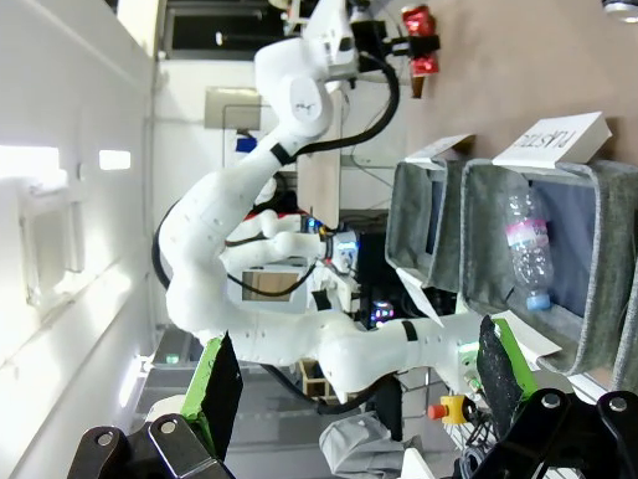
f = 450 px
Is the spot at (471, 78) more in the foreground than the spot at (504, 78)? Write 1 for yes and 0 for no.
0

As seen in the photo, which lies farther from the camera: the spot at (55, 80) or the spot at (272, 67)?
spot at (55, 80)

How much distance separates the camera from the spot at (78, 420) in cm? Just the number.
271.6

